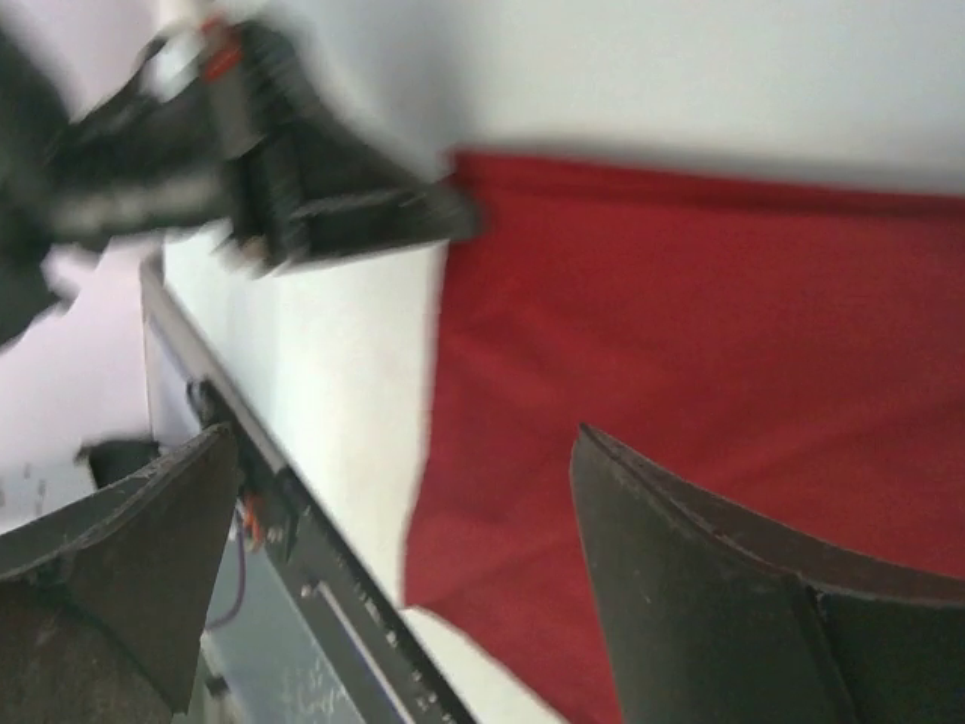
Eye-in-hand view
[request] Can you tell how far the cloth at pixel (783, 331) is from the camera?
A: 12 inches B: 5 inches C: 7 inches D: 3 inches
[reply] C: 7 inches
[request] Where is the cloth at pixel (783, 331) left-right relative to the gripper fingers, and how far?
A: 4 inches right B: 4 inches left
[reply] A: 4 inches right
